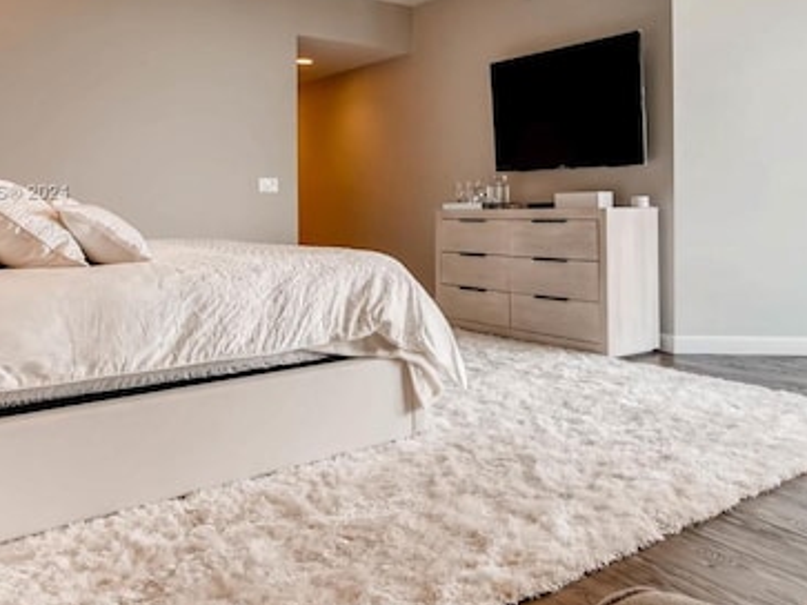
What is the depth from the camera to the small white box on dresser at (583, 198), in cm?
458.8
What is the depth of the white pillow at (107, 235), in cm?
244.3
